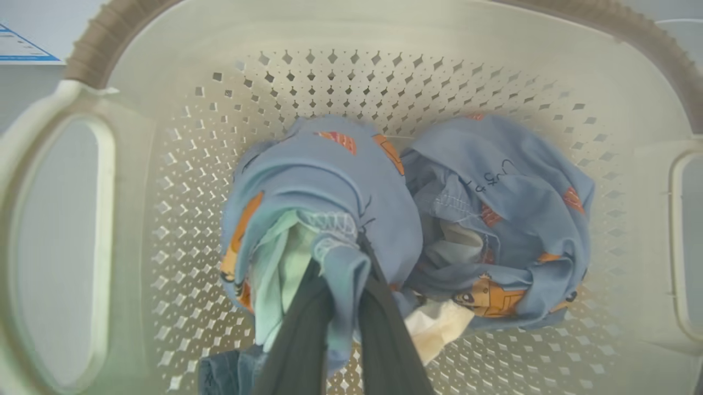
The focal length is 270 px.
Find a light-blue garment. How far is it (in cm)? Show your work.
Location: (481, 163)
Edges: (496, 116), (500, 328)
Apparent size = sqrt((500 - 496)**2 + (328 - 116)**2) = 212 px
Real size ~ 13.7 cm
Distance = focal length * real size / apparent size = 270 * 13.7 / 212 = 17.4 cm
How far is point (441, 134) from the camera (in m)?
0.185
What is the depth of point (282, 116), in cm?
17.7
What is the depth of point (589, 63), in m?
0.133
